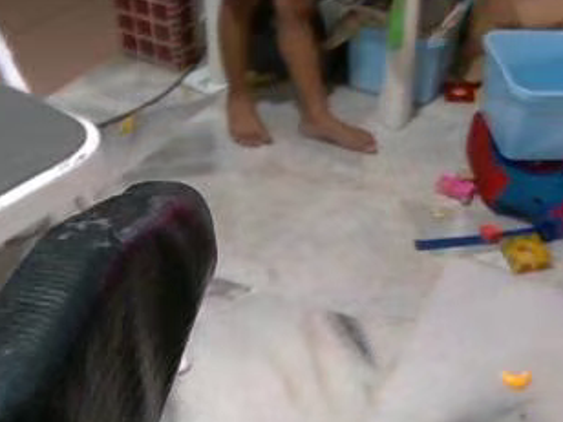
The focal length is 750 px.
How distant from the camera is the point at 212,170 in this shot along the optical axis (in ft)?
4.631

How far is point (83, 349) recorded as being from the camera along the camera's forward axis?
6.8cm

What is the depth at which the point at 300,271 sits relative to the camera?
1215 mm

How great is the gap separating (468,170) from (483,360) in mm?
450

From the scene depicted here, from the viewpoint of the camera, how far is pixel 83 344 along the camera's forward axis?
68 millimetres

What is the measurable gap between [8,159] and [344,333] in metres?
0.537

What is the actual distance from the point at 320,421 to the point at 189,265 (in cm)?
96.4

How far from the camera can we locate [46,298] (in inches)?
2.76

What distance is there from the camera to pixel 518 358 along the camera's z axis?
1071 mm

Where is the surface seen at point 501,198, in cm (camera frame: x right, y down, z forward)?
(39.1, -2.1, 128.7)

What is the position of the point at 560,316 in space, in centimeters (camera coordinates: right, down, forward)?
(43.6, 16.8, 112.5)

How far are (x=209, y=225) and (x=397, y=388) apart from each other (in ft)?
3.240

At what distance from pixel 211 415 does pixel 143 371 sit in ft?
3.245

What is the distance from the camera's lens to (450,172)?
139.2 centimetres

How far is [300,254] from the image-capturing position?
124.3 centimetres

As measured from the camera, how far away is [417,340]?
1101mm

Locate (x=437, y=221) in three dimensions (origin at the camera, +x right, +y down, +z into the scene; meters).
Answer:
(0.276, 0.020, 1.291)
